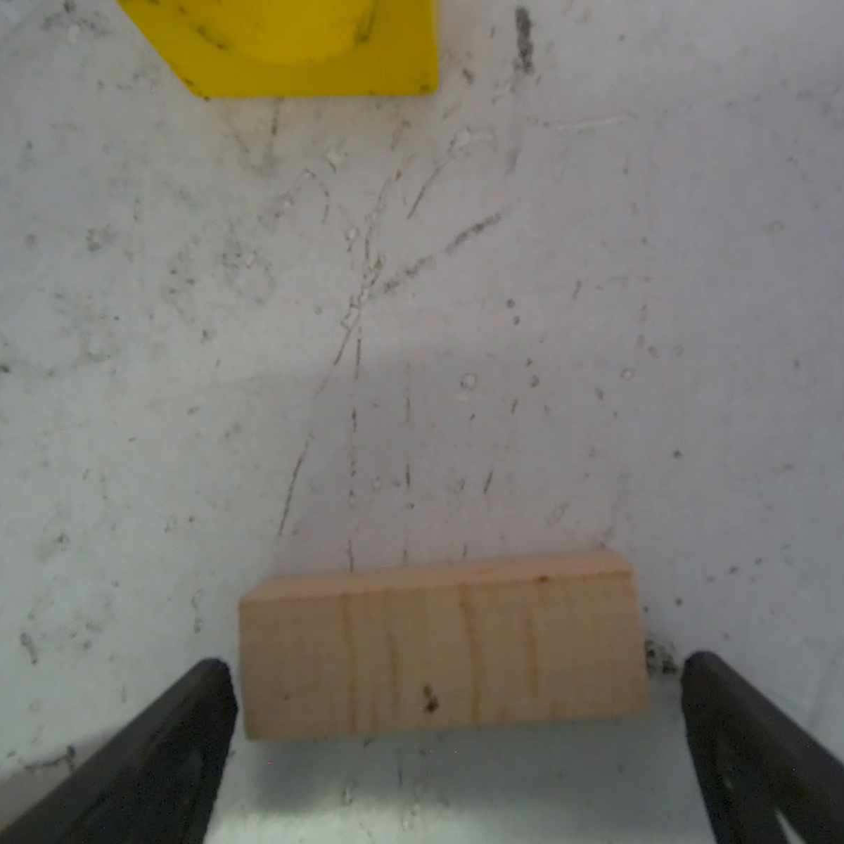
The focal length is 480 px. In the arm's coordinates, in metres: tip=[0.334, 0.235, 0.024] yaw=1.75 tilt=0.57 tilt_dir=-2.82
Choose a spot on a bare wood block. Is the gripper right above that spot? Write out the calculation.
Bare wood block: at (499, 640)
Going straight down, the gripper lands at: (446, 679)
Gap right in the picture ≈ 0.011 m
Gap up in the picture ≈ 0.009 m
Picture right, in the arm's axes = (cos(yaw), sin(yaw)) = (cos(1.75), sin(1.75)) = (-0.178, 0.984)
Picture up, in the arm's axes = (-sin(yaw), cos(yaw)) = (-0.984, -0.178)
Move = gap right · picture right + gap up · picture up = 0.011 · (-0.178, 0.984) + 0.009 · (-0.984, -0.178) = (-0.011, 0.009) m
Target = tip + move = (0.334, 0.235) + (-0.011, 0.009) = (0.323, 0.244) m
Length of the move = √((-0.011)² + 0.009²) = 0.014 m
Lined up (within 0.02 m)? 0.014 < 0.02, so yes
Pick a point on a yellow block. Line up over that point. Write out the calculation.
Yellow block: at (241, 48)
Going straight down, the gripper lands at: (446, 679)
Gap right in the picture ≈ -0.041 m
Gap up in the picture ≈ 0.121 m
Picture right, in the arm's axes = (cos(yaw), sin(yaw)) = (cos(1.75), sin(1.75)) = (-0.178, 0.984)
Picture up, in the arm's axes = (-sin(yaw), cos(yaw)) = (-0.984, -0.178)
Move = gap right · picture right + gap up · picture up = -0.041 · (-0.178, 0.984) + 0.121 · (-0.984, -0.178) = (-0.112, -0.062) m
Target = tip + move = (0.334, 0.235) + (-0.112, -0.062) = (0.222, 0.173) m
Length of the move = √((-0.112)² + (-0.062)²) = 0.128 m
Lined up to begin with (within 0.02 m)? 0.128 ≥ 0.02, so no
